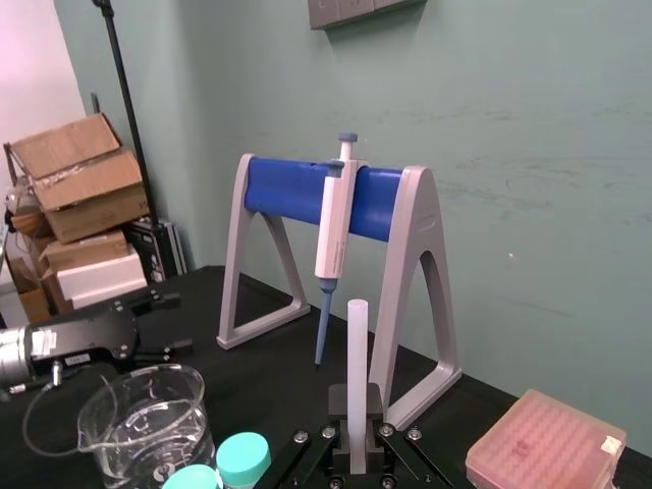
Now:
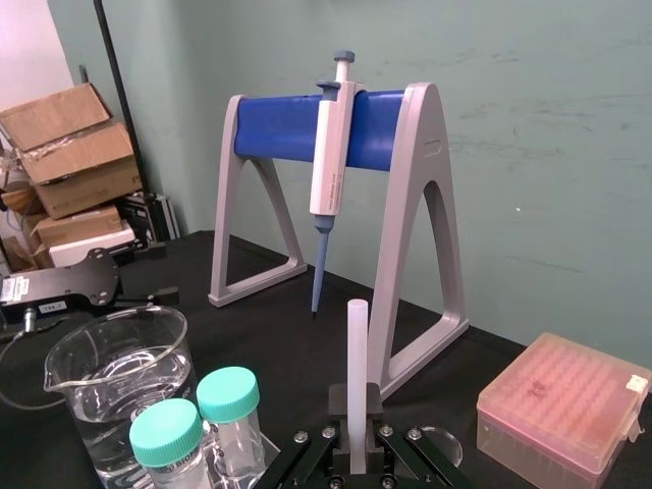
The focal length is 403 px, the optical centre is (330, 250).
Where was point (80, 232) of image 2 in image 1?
[88, 257]
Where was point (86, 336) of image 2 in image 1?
[109, 392]
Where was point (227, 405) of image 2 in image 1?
[243, 472]
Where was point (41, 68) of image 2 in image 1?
[54, 96]
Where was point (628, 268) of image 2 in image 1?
[614, 315]
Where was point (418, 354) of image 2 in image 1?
[413, 404]
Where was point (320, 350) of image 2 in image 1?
[322, 397]
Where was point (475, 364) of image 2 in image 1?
[467, 414]
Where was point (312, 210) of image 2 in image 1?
[317, 273]
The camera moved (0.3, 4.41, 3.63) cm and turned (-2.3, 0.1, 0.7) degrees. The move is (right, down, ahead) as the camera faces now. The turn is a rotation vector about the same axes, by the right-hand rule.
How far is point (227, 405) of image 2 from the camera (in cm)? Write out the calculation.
In image 1: (243, 472)
Lens distortion: small
Without the rotation = (243, 472) rotated by (2.3, -0.1, -0.7) degrees = (247, 452)
Parallax in y = 452 - 405 = 47 px
Pixels from centre = 452 - 250 = 202 px
Depth = (focal length · move down - pixels from centre · move ahead) / parallax = (403 · 4.41 - 202 · 3.63) / 47 = (1777.23 - 733.26) / 47 = 1043.97 / 47 = 22.2 cm
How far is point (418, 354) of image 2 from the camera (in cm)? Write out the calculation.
In image 1: (413, 404)
Lens distortion: small
Without the rotation = (413, 404) rotated by (2.3, -0.1, -0.7) degrees = (413, 385)
Parallax in y = 385 - 354 = 31 px
Pixels from centre = 385 - 250 = 135 px
Depth = (focal length · move down - pixels from centre · move ahead) / parallax = (403 · 4.41 - 135 · 3.63) / 31 = (1777.23 - 490.05) / 31 = 1287.18 / 31 = 41.5 cm
